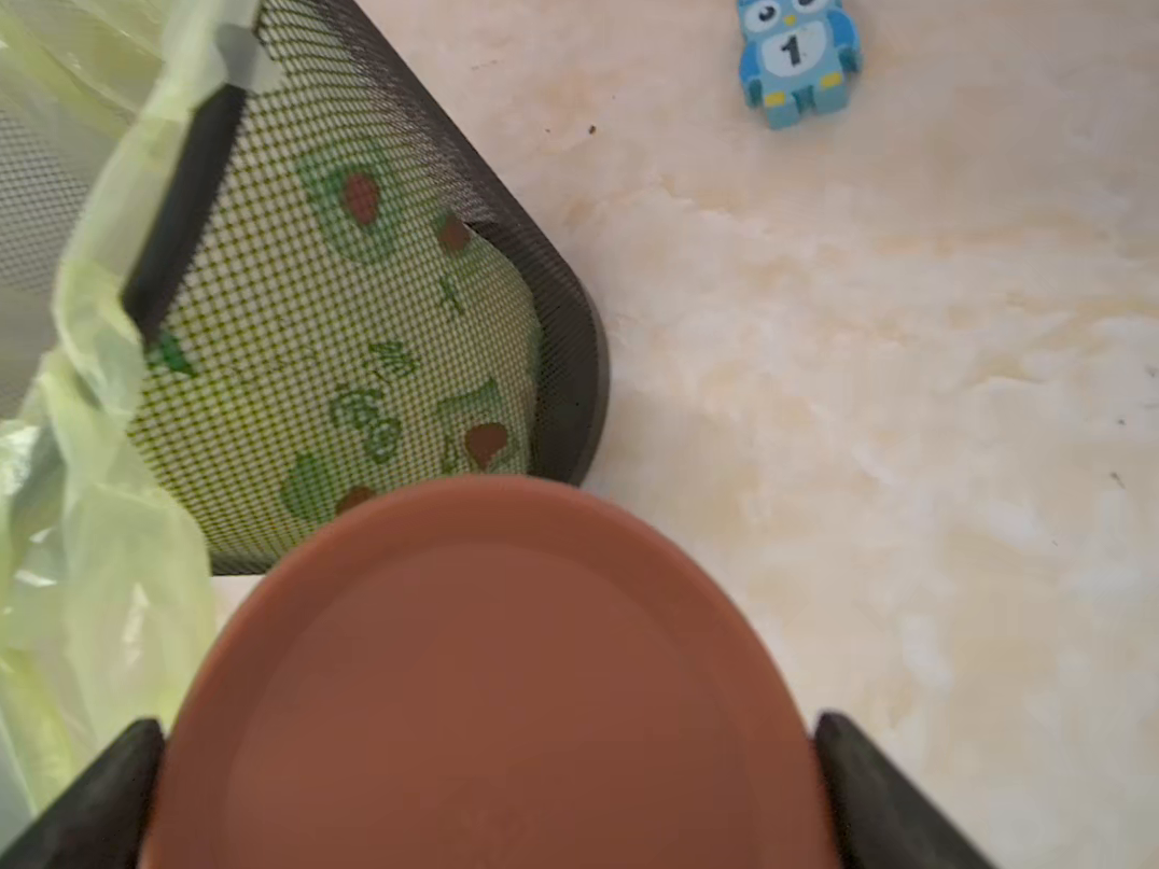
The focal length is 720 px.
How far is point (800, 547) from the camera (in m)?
0.309
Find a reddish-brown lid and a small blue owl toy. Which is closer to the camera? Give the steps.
Reddish-brown lid: at (488, 821), depth ≈ 8.0 cm
Small blue owl toy: at (797, 26), depth ≈ 35.5 cm
Comparison: 8.0 < 35.5
Closer to the camera: reddish-brown lid
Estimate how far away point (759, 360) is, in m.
0.340
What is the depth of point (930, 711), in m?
0.272
